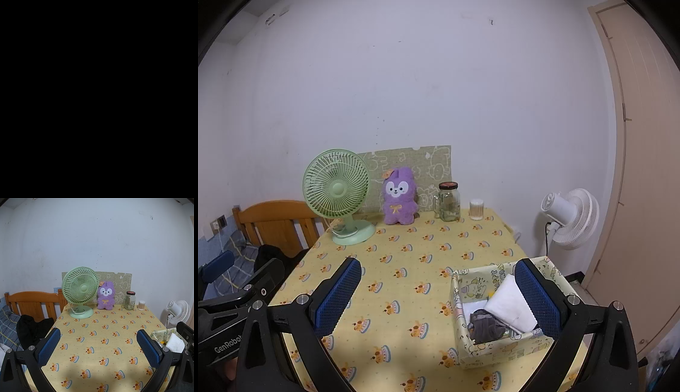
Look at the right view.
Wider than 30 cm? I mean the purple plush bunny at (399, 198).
nope
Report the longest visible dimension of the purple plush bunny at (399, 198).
roughly 22.1 cm
